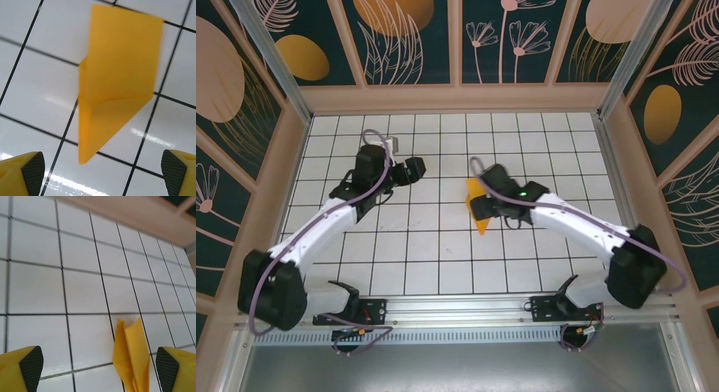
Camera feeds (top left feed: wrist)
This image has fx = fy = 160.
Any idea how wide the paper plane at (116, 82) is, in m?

Approximately 0.102 m.

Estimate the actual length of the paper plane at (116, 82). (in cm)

Best guess, 16.6 cm.

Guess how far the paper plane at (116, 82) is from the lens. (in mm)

I'd estimate 200 mm.

